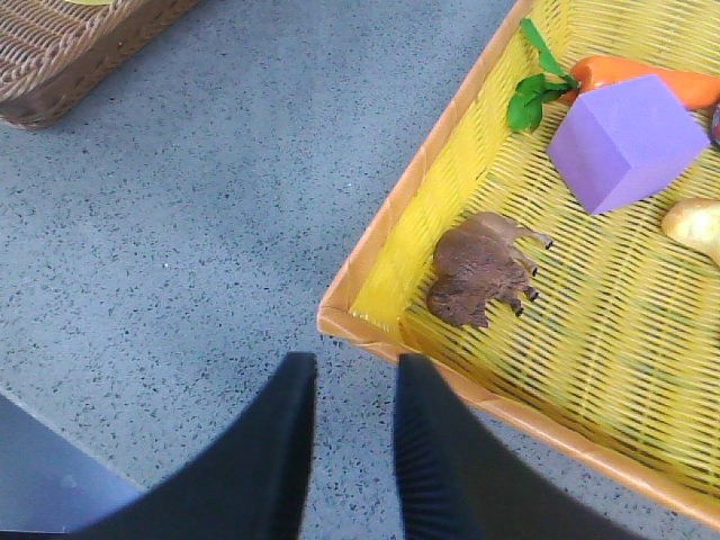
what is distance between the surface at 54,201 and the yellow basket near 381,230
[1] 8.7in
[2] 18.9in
1
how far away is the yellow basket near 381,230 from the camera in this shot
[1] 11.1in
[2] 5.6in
1
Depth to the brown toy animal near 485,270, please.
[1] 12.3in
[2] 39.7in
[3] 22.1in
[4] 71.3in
1
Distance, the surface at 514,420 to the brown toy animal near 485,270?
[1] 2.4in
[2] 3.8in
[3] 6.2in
2
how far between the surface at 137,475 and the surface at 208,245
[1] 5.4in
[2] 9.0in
1
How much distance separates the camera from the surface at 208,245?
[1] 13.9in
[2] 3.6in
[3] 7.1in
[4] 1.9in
1
